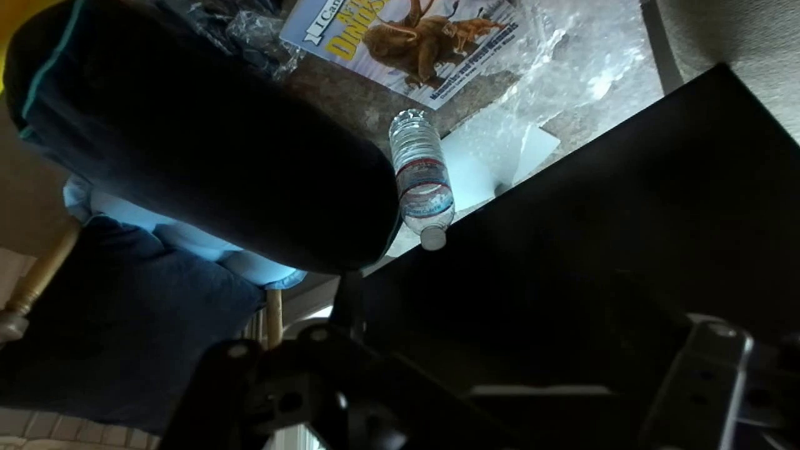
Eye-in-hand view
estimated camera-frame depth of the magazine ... 503 mm
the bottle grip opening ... 61 mm
